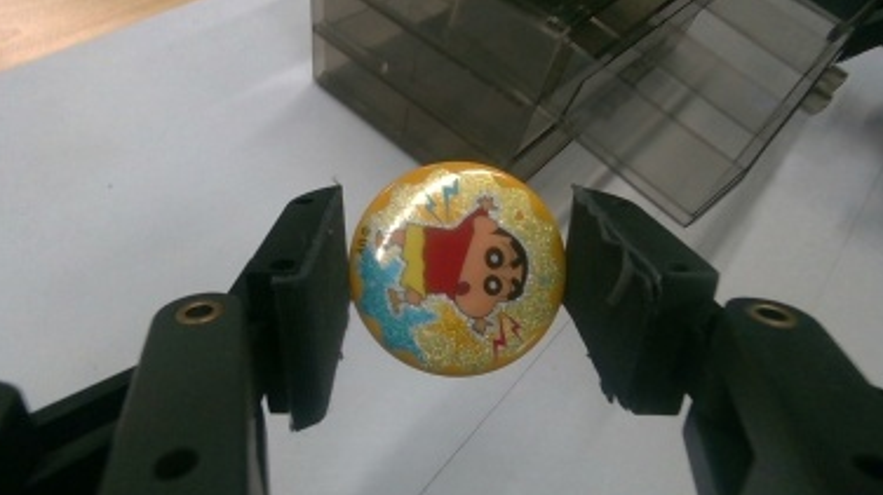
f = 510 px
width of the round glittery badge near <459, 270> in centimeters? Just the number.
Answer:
3.9
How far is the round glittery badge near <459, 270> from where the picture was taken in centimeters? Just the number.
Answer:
9.1
